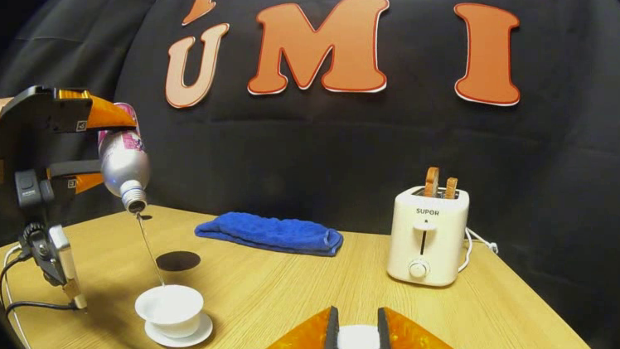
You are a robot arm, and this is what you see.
Of the point at (277,248) and the point at (235,293), which is a longer way from the camera?
point at (277,248)
Check whether the distance from the camera to the point at (250,104) is below 1300 mm. (Y/N)
Y
Is the point at (449,287) more distant from the camera than 200 mm? (Y/N)
Y
Now find how far the point at (225,302) is from the point at (268,228). [millimeters] No need to be exact.
313
I want to know how far the point at (225,302) is from the camera. [millimeters] No need to be exact.
328
How much is the distance from the point at (277,248) to the point at (235,293)? [millimeters] No need to be exact.
195
